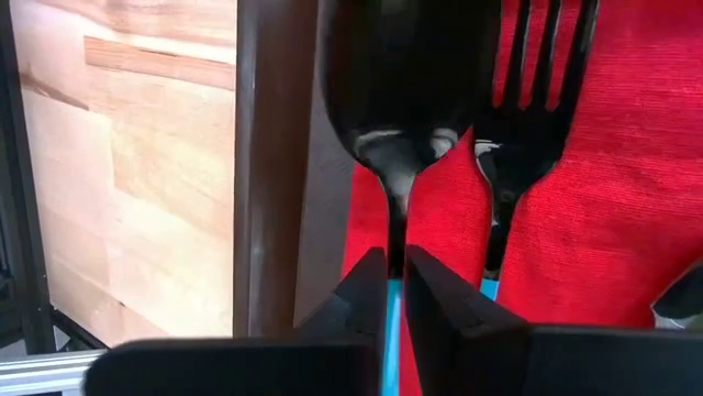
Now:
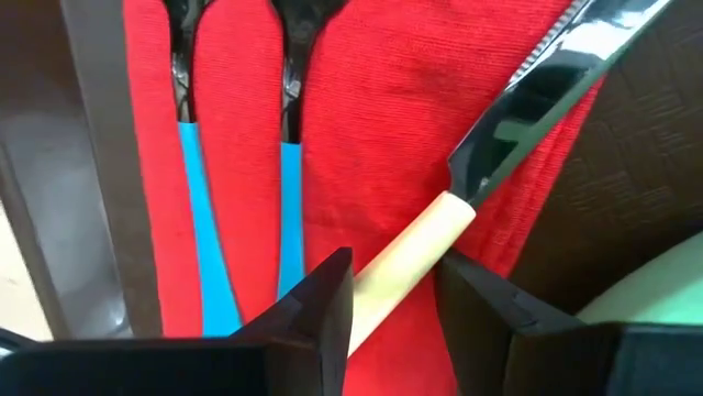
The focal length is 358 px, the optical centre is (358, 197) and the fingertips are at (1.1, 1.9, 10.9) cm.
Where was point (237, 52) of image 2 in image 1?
[447, 214]
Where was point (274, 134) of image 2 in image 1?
[476, 271]
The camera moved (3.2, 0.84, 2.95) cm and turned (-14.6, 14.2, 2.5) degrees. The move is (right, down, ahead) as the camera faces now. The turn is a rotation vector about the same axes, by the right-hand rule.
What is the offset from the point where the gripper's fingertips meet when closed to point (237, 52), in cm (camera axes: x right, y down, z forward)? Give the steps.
Same point in image 1: (447, 214)
Lens distortion: small
Without the rotation = (447, 214) rotated by (14.6, -14.2, -2.5) degrees = (356, 120)
Parallax in x = 356 - 237 = 119 px
Pixels from centre = 356 - 358 = -2 px
Depth = (focal length × move right - pixels from centre × move ahead) / parallax = (358 × 3.2 - (-2) × 2.95) / 119 = (1145.6 - (-5.9)) / 119 = 1151.5 / 119 = 9.7 cm
Right of the camera = (x - centre x) × depth / focal length = (237 - 358) × 9.7 / 358 = -3.3 cm
Down from the camera = (y - centre y) × depth / focal length = (52 - 197) × 9.7 / 358 = -3.9 cm
From the fingertips = (right, down, depth) - fingertips = (-3.3, -3.9, 9.7) - (1.1, 1.9, 10.9) = (-4.4, -5.8, -1.2) cm
Between the fingers? no
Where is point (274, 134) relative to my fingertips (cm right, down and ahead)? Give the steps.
Same point in image 1: (476, 271)
Lens distortion: small
Without the rotation = (476, 271) rotated by (14.6, -14.2, -2.5) degrees = (383, 174)
Parallax in x = 383 - 274 = 109 px
Pixels from centre = 383 - 358 = 25 px
Depth = (focal length × move right - pixels from centre × move ahead) / parallax = (358 × 3.2 - 25 × 2.95) / 109 = (1145.6 - 73.75) / 109 = 1071.85 / 109 = 9.8 cm
Right of the camera = (x - centre x) × depth / focal length = (274 - 358) × 9.8 / 358 = -2.3 cm
Down from the camera = (y - centre y) × depth / focal length = (134 - 197) × 9.8 / 358 = -1.7 cm
From the fingertips = (right, down, depth) - fingertips = (-2.3, -1.7, 9.8) - (1.1, 1.9, 10.9) = (-3.4, -3.6, -1.1) cm
Between the fingers? no
